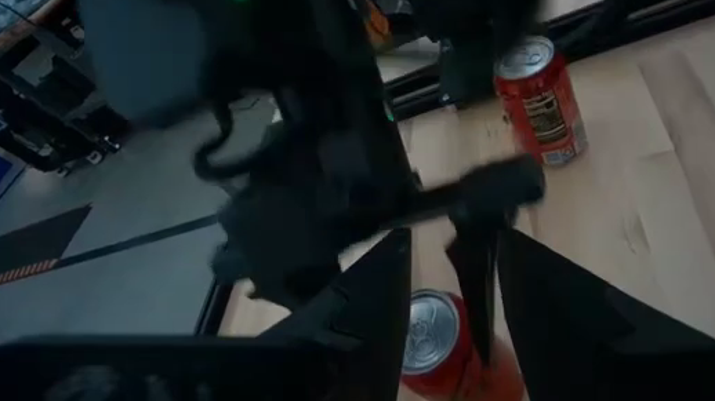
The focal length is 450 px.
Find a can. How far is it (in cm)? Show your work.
Location: (533, 84)
Opposite edges: (507, 113), (572, 92)
Size in the image = sqrt((572 - 507)^2 + (113 - 92)^2) = 68 px
Physical size ≈ 6.0 cm
Depth = focal length * physical size / size in the image = 450 * 6.0 / 68 = 39.7 cm
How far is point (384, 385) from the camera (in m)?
0.07
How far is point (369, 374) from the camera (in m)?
0.06
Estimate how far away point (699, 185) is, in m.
0.37
